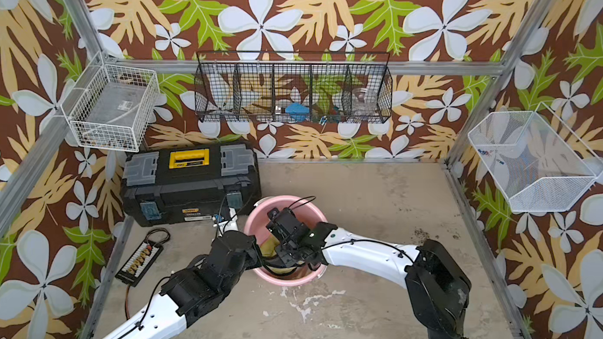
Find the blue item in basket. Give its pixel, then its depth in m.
(297, 111), 0.962 m
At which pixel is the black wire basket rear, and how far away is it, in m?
(246, 86), 0.992 m
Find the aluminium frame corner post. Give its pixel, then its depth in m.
(542, 6), 0.812 m
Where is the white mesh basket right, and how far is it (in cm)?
(539, 164), 82.9 cm
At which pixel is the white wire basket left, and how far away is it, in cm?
(112, 106), 87.8 cm
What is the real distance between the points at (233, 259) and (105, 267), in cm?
64.5
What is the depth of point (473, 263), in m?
0.968
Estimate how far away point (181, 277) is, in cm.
54.7
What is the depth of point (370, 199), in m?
1.125
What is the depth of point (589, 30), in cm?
70.0
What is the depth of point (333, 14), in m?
0.849
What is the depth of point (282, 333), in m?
0.836
